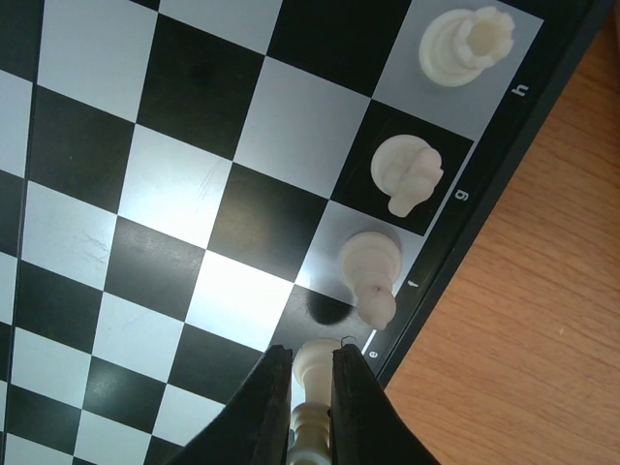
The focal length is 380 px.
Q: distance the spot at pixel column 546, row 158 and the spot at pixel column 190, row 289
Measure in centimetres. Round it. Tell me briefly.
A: Best guess: 13 cm.
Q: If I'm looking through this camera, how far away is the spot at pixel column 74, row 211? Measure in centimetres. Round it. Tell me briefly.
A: The camera is 13 cm from the spot at pixel column 74, row 211.
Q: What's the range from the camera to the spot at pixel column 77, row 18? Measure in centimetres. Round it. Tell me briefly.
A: 11 cm.
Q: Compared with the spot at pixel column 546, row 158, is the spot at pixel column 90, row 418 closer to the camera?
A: No
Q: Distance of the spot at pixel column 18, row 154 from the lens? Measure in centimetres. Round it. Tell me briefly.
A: It's about 12 cm away.
